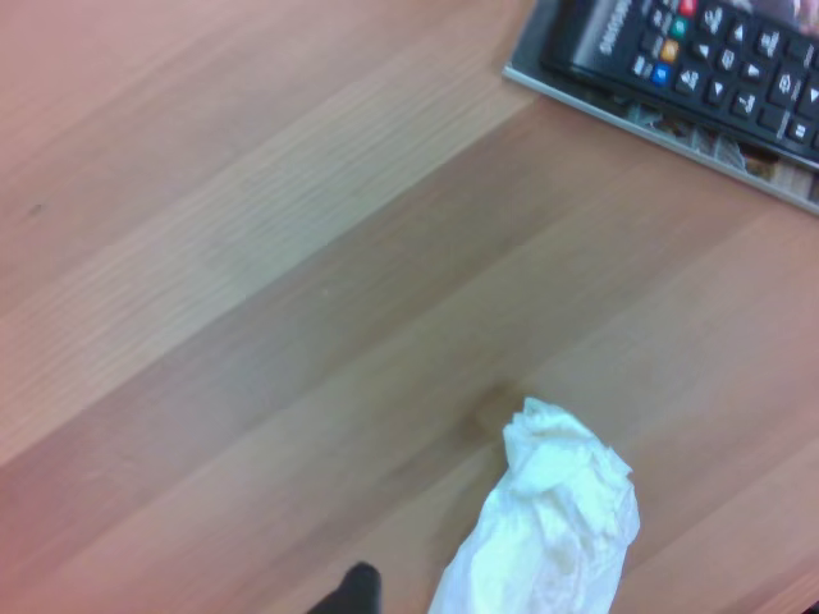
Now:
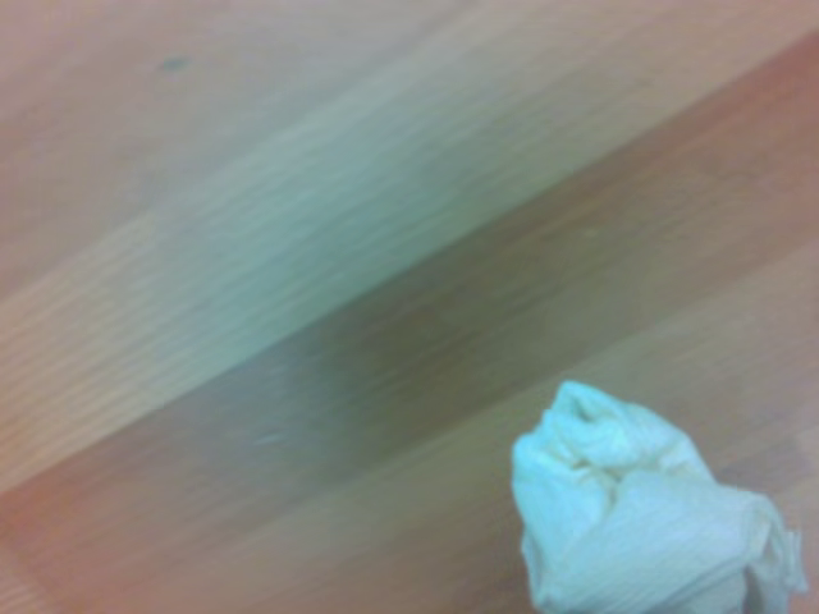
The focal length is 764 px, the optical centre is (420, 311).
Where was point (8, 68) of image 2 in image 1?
out of view
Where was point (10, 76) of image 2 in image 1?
out of view
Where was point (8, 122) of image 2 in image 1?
out of view
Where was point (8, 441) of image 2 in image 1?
out of view
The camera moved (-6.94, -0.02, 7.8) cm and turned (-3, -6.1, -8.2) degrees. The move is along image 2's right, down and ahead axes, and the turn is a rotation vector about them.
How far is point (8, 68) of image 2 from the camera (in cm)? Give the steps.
In image 1: out of view, so can't triangulate
Depth by eye ≈ 16.0 cm
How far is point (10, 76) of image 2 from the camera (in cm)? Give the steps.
In image 1: out of view, so can't triangulate
Depth by eye ≈ 16.0 cm
